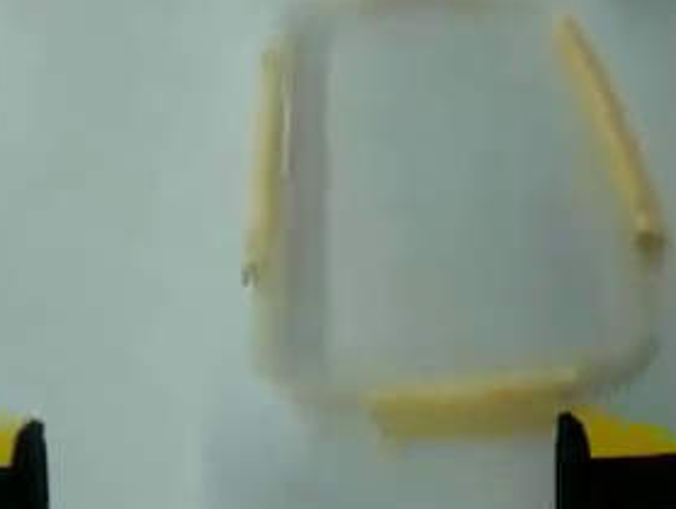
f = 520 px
The vector from the white table at [35, 191] to the storage box at [453, 215] has a length of 8.6 inches.
Weighing the spot at [640, 191] against the white table at [35, 191] for camera distance, the nearer is the spot at [640, 191].
The distance separating the spot at [400, 264] and the spot at [130, 144] is roughly 6.0 inches.
The straight-line distance between the spot at [536, 381] and the spot at [640, 191] is 3.3 inches.
The spot at [400, 264] has a depth from the camera of 7.5 inches.
Judging by eye, the spot at [502, 376] is 6.5 inches from the camera.
Relative to the camera, the spot at [665, 230] sits at a depth of 6.8 inches.
In this image, the depth of the storage box at [453, 215] is roughly 7.7 inches.
